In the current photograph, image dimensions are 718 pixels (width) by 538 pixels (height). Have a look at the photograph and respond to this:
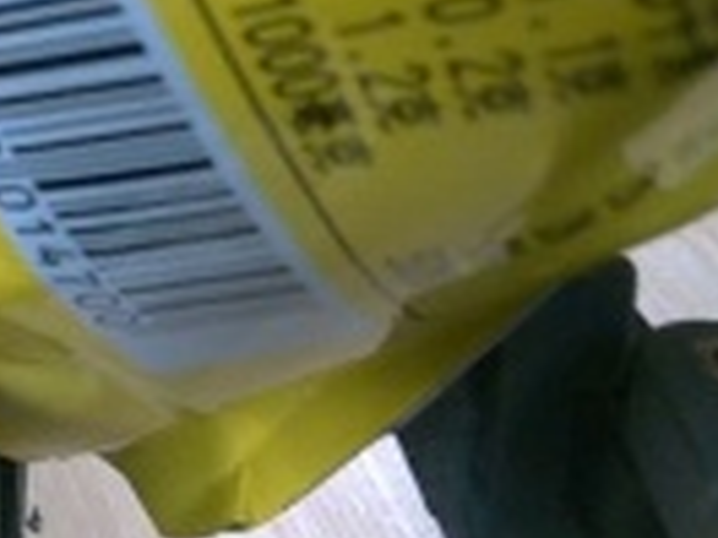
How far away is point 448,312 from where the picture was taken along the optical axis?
2.84 inches

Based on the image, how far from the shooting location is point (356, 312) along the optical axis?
0.224ft

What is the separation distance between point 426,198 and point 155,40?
0.016m

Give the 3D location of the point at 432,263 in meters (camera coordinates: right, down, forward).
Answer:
(0.004, 0.000, 0.065)

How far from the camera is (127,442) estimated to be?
8.2 centimetres

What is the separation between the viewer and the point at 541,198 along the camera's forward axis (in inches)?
2.40

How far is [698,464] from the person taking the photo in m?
0.072

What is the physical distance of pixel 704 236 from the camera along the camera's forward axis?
0.707ft

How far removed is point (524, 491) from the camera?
8.7cm

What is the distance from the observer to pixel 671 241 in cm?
21.5

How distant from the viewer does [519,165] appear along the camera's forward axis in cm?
5.8

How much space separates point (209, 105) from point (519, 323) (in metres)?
0.032

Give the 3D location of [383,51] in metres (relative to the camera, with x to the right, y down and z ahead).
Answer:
(0.001, -0.009, 0.052)

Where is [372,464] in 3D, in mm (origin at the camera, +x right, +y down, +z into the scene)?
(1, 30, 192)
